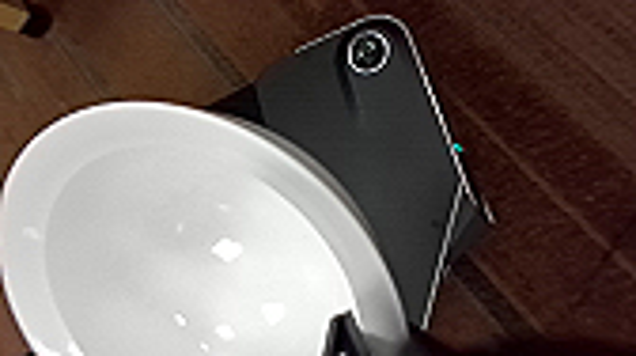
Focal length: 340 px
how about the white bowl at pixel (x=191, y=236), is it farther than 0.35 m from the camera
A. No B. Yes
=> A
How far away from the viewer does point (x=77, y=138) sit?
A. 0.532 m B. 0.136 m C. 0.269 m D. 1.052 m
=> B
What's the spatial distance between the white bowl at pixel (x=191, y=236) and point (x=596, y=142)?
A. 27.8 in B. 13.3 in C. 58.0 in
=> A
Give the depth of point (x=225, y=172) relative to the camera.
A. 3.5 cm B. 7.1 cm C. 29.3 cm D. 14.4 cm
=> D
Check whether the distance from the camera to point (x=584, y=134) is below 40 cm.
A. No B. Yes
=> A
